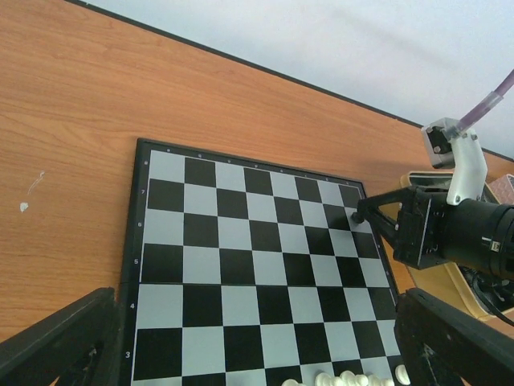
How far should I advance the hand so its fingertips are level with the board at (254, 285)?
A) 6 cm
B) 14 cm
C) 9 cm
B

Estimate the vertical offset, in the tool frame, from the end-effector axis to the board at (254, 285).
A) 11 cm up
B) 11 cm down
B

